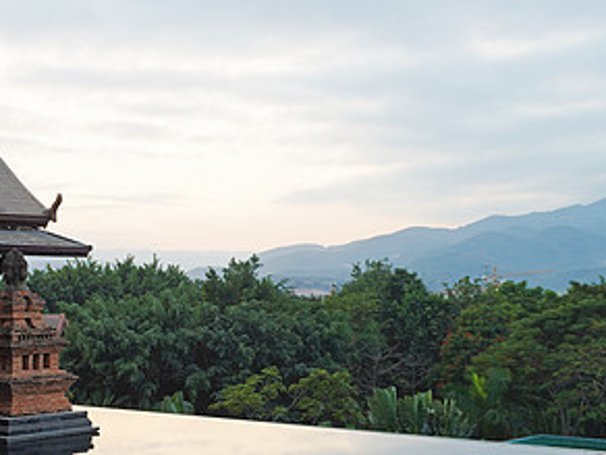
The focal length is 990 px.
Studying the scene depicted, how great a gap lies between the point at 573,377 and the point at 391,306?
6.28m

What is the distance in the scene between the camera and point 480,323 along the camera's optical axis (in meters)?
30.7

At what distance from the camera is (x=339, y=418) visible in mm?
24342

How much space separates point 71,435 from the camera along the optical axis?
7.17m

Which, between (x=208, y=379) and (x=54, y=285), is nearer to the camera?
(x=208, y=379)

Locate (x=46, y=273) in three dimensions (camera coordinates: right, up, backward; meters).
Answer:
(-8.95, -1.60, -33.92)

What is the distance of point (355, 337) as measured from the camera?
30.2 metres

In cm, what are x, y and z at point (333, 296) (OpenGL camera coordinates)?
(107, -256, -3724)

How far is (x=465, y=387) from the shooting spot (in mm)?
29425

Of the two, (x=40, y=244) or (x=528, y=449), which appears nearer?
(x=528, y=449)

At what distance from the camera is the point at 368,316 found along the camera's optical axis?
108ft

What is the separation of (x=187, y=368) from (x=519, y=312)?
11621 millimetres

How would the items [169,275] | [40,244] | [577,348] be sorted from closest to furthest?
[40,244] < [577,348] < [169,275]

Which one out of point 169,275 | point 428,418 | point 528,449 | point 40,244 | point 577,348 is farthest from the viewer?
point 169,275

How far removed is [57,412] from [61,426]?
0.38ft

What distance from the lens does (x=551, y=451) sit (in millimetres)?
6625

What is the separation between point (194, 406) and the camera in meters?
24.9

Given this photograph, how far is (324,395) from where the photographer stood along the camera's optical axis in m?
24.8

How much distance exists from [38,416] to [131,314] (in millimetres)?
18462

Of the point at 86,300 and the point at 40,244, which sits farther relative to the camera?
the point at 86,300

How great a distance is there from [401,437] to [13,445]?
293cm

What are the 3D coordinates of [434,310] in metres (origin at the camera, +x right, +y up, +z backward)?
(4.12, -2.65, -32.09)

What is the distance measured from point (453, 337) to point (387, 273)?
6527 millimetres
